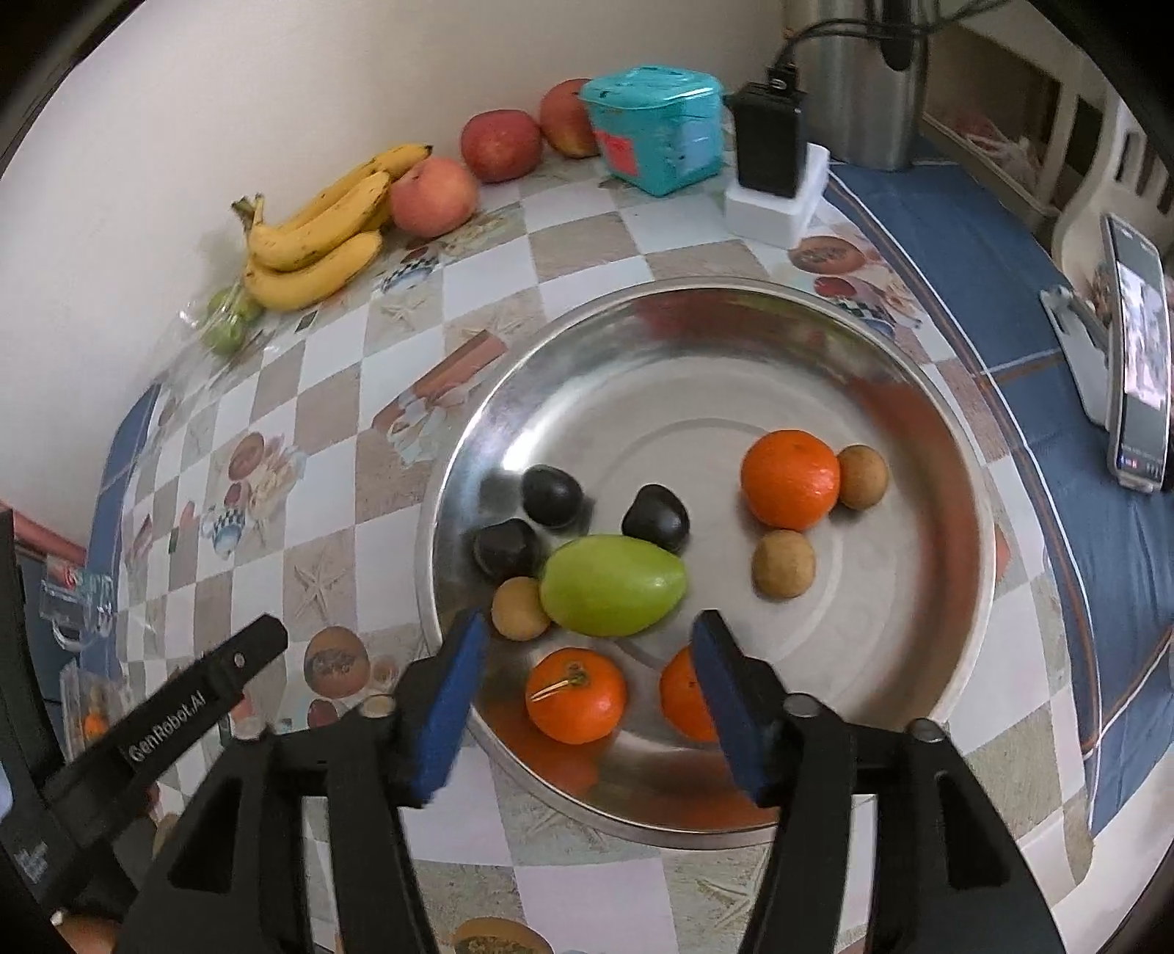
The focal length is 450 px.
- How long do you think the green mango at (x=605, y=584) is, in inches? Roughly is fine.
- 2 inches.
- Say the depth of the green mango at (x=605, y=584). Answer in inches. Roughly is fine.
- 6 inches.
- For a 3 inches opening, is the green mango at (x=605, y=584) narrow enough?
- Yes.
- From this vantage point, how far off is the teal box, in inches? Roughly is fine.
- 9 inches.
